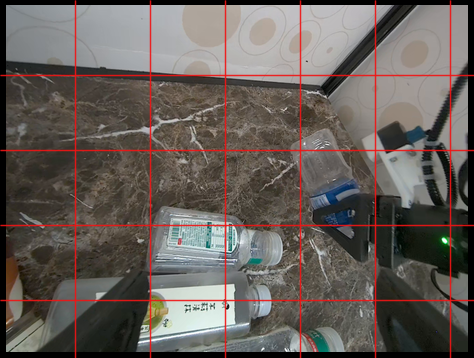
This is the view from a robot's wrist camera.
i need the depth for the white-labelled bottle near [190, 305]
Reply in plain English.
The estimated depth of the white-labelled bottle near [190, 305] from the camera is 8.4 inches.
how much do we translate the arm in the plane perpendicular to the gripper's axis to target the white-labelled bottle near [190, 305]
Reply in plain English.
In the plane perpendicular to the gripper's axis, the tool must move to align with the white-labelled bottle near [190, 305] by 2.5 inches to the left and 5.0 inches down.
